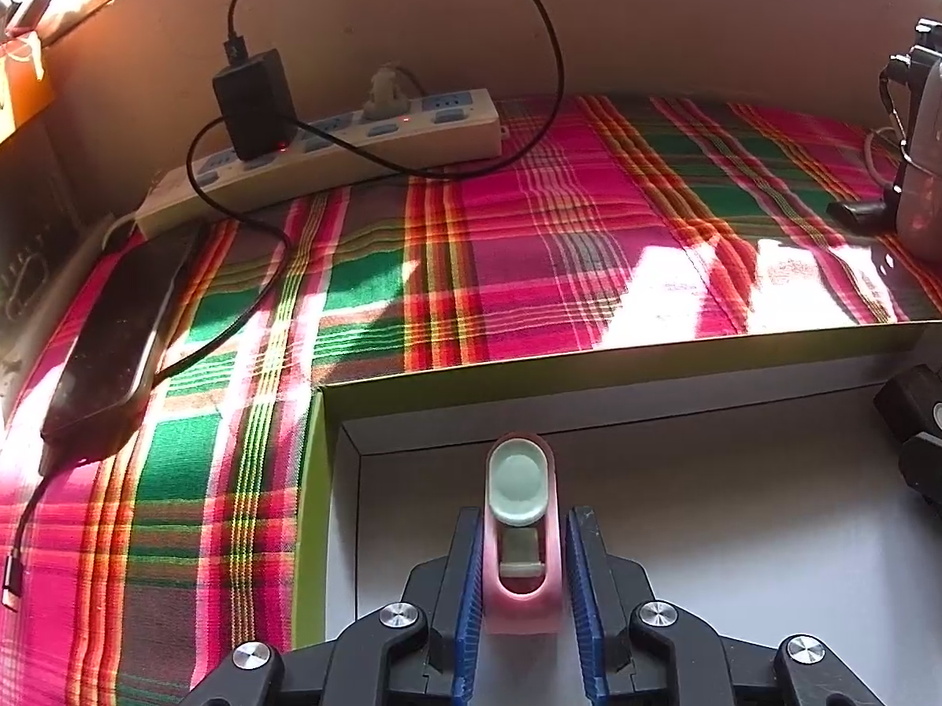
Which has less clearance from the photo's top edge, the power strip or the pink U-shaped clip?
the power strip

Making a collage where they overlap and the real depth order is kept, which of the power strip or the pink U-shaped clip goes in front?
the pink U-shaped clip

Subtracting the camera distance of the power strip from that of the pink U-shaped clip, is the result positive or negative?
negative

